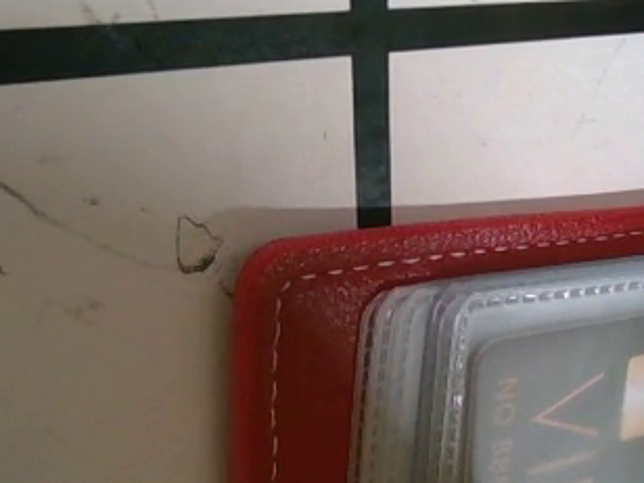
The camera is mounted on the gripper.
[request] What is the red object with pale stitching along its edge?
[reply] It is a card holder with clear plastic sleeves inside.
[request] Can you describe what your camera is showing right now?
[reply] An open red card holder with clear plastic sleeves and a grey card lies on a worn, off-white surface crossed by dark green lines.
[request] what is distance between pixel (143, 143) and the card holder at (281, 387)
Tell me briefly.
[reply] Straight line: 2.6cm.
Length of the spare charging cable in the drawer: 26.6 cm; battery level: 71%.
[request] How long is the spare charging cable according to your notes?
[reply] The spare charging cable is 26.6 cm long.
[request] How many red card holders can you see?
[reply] Just one.
